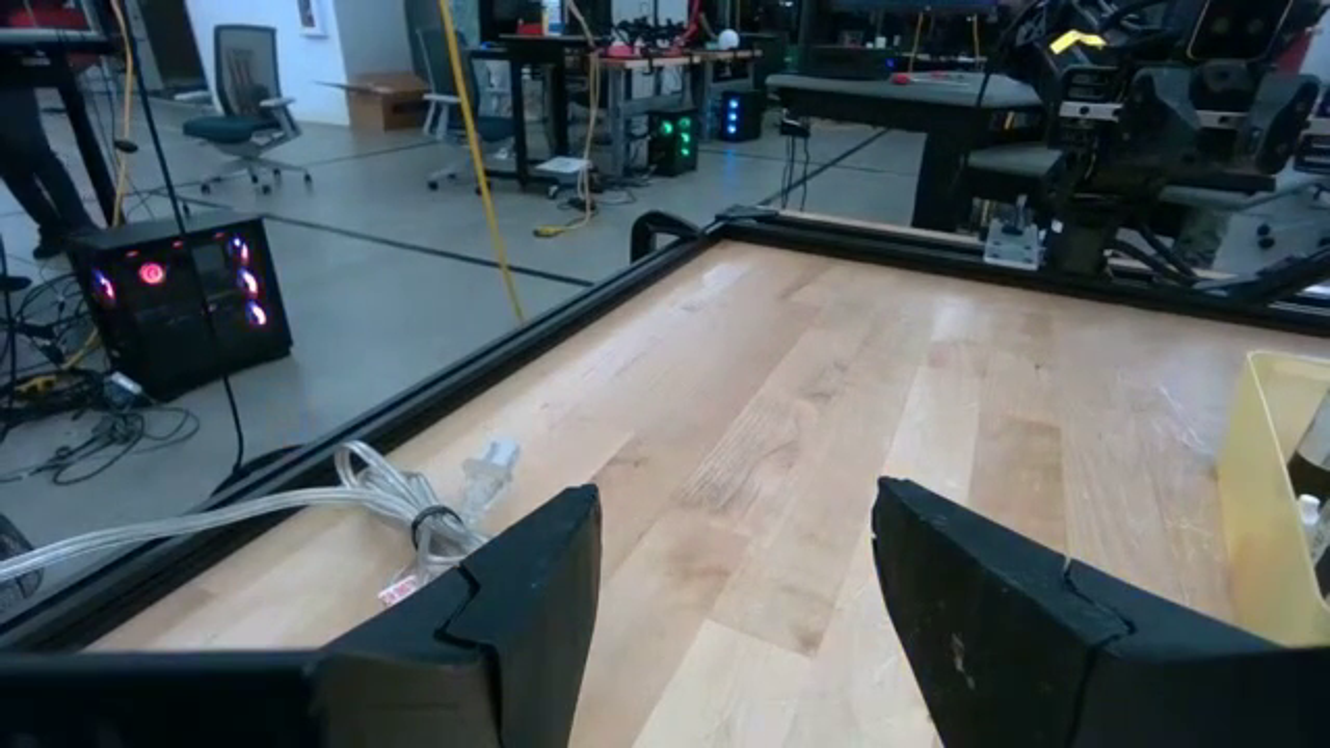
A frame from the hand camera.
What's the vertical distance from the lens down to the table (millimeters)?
220
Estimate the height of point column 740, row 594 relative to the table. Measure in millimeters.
0
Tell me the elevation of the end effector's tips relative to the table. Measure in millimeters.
152
